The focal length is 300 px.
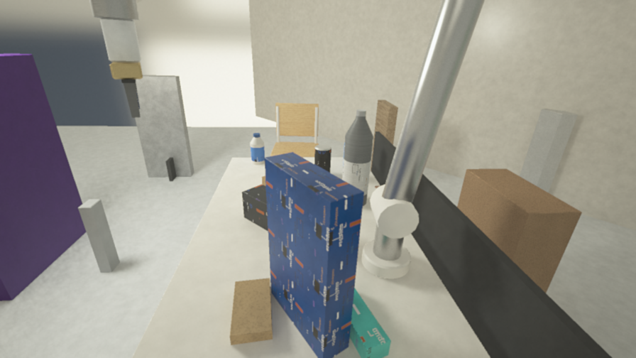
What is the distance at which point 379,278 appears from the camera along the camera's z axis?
0.688 meters

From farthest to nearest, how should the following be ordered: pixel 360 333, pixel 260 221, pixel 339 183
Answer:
pixel 260 221
pixel 360 333
pixel 339 183

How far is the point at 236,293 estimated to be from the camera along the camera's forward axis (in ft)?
1.991

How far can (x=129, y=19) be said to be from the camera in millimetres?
513

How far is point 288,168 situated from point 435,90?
0.302 m

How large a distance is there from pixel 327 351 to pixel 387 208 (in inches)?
11.30

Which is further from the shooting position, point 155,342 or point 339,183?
point 155,342

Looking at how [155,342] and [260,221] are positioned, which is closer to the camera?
[155,342]

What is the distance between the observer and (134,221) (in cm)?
247.4

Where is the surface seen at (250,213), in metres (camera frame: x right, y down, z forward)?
(-0.197, 0.101, 0.879)

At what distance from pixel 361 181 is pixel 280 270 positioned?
469 millimetres

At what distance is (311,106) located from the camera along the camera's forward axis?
2.898 meters

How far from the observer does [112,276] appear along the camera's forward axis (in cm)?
189.1

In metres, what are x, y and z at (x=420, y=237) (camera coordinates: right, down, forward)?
(0.317, 0.181, 0.924)

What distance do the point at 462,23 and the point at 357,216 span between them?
0.368m

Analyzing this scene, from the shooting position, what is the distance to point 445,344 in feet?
1.767

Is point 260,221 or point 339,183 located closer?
point 339,183

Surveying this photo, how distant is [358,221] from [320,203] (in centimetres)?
6.4

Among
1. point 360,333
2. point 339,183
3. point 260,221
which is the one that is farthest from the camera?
point 260,221

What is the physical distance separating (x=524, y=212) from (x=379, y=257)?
109.3 centimetres

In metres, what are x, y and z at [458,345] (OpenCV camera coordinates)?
(0.254, 0.300, 0.538)

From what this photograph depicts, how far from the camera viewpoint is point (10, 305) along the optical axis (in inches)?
65.75

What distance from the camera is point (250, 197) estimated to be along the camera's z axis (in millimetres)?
853
